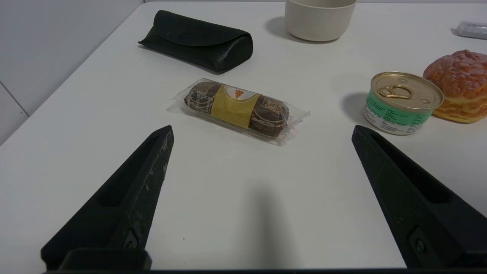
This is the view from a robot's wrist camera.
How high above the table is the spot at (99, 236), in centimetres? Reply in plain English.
Its height is 11.6 cm.
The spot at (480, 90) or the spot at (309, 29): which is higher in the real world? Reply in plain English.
The spot at (480, 90) is higher.
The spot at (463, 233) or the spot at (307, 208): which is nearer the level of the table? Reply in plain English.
It's the spot at (307, 208).
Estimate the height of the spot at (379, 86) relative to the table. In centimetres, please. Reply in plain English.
Its height is 3.6 cm.
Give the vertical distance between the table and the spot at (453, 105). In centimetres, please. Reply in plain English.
It's 2.3 cm up.
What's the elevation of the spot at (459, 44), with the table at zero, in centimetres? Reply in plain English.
Its height is 0.0 cm.
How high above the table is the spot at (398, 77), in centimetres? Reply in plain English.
Its height is 3.8 cm.
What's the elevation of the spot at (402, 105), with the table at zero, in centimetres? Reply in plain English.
Its height is 3.6 cm.
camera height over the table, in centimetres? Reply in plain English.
It's 18.0 cm up.
